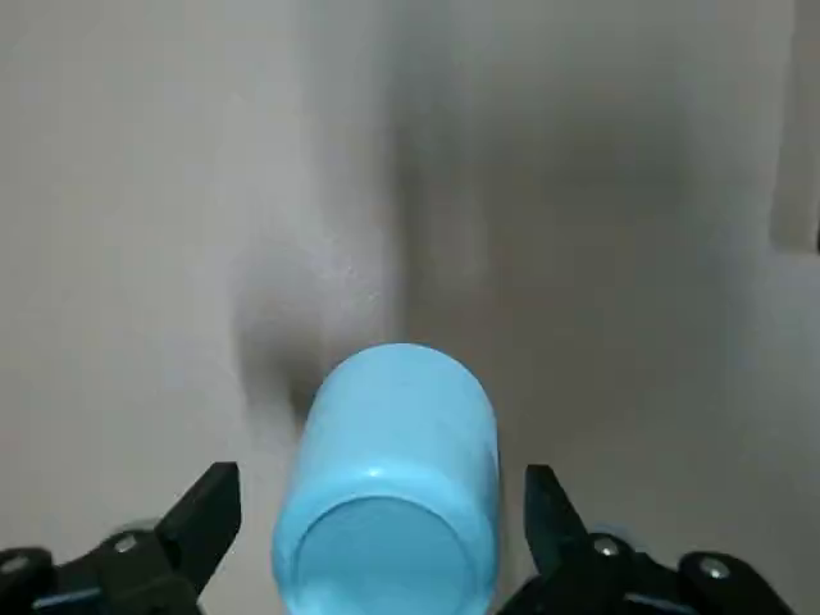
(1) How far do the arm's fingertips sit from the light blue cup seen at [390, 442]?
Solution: It's 0.039 meters.
